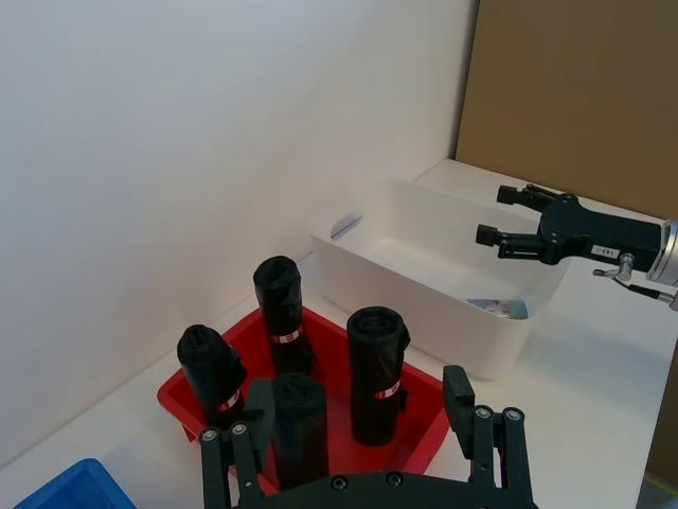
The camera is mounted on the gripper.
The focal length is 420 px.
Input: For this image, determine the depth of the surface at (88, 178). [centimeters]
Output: 37.7 cm
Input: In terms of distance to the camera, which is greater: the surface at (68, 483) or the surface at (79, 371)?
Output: the surface at (79, 371)
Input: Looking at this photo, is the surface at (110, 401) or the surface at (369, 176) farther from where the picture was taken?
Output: the surface at (369, 176)
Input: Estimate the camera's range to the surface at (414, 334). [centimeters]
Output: 50.8 cm
